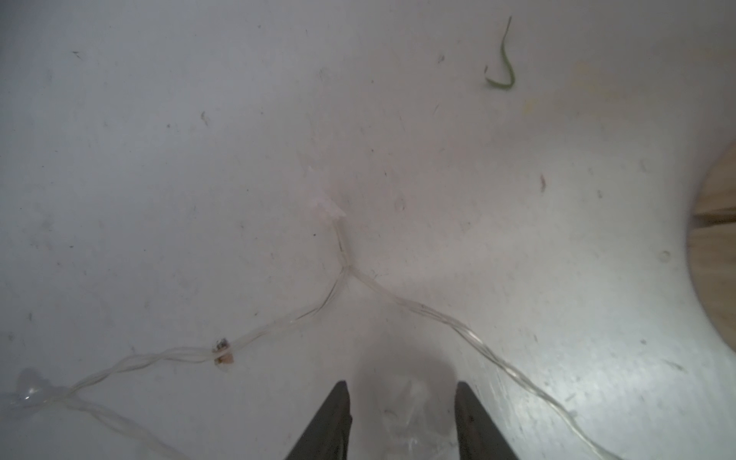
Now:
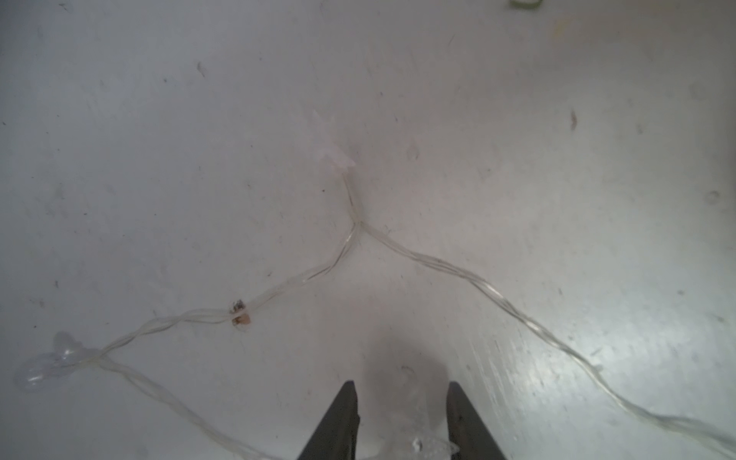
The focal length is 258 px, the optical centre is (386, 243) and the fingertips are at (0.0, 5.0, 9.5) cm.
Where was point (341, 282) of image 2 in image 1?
[328, 323]
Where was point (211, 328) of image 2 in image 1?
[191, 367]
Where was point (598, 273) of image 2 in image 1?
[570, 322]
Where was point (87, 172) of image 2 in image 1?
[79, 207]
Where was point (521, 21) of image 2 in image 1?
[497, 98]
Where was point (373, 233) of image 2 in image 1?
[360, 277]
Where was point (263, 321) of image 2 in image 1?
[247, 360]
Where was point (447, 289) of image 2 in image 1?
[430, 333]
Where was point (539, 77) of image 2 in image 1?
[512, 145]
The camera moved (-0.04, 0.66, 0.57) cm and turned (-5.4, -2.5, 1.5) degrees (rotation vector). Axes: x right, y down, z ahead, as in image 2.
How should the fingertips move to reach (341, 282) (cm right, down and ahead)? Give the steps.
Same point in image 1: (328, 323)
Lens distortion: small, but non-square pixels can throw off triangulation
Depth by eye ≈ 10.1 cm
Right of the camera = (x - centre x) * depth / focal length = (341 - 386) * 10.1 / 258 = -1.8 cm
Down from the camera = (y - centre y) * depth / focal length = (282 - 243) * 10.1 / 258 = 1.5 cm
From the fingertips = (right, down, depth) - fingertips = (-1.8, 1.5, 10.1) - (0.0, 5.0, 9.5) = (-1.8, -3.5, 0.6) cm
Would closing now pinch that exact spot? no
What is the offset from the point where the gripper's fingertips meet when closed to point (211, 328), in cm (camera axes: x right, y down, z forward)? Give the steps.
Same point in image 1: (191, 367)
Lens distortion: small, but non-square pixels can throw off triangulation
Depth by eye ≈ 11.4 cm
Right of the camera ≈ -7.9 cm
Down from the camera ≈ 3.5 cm
From the fingertips = (right, down, depth) - fingertips = (-7.9, 3.5, 11.4) - (0.0, 5.0, 9.5) = (-7.9, -1.5, 1.9) cm
Would closing now pinch that exact spot? no
